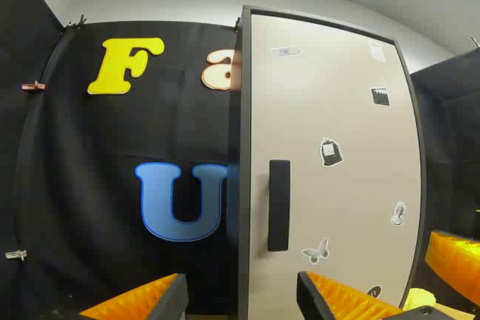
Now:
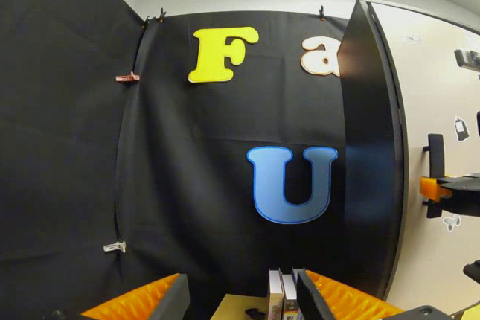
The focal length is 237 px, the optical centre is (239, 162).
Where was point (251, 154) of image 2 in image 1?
[140, 169]
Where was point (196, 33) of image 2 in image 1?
[105, 43]
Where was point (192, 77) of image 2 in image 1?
[91, 88]
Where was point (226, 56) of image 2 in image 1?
[127, 67]
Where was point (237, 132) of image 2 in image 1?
[127, 147]
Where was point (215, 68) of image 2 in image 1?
[114, 79]
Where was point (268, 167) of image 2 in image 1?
[155, 184]
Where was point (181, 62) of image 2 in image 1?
[85, 72]
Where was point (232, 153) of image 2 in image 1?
[121, 168]
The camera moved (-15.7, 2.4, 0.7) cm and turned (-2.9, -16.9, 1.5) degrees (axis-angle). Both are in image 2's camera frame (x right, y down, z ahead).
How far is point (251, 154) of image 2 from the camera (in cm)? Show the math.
Same point in image 1: (140, 169)
Lens distortion: too large to triangulate
Estimated depth ≈ 84.1 cm
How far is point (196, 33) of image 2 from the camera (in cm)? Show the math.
Same point in image 1: (105, 43)
Lens distortion: too large to triangulate
Estimated depth ≈ 92.2 cm
